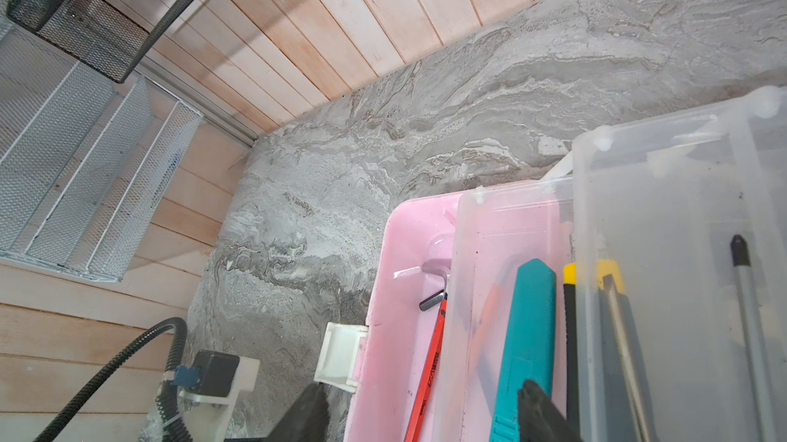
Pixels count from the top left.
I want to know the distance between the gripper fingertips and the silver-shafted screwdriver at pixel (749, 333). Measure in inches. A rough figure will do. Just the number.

5

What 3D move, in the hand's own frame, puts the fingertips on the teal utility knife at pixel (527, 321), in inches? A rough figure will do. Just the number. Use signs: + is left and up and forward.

-3, -2, 3

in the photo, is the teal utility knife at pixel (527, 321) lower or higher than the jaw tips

higher

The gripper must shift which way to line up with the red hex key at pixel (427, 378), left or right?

right

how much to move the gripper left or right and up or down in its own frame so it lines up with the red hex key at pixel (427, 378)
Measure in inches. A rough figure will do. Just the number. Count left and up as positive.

-1, -6

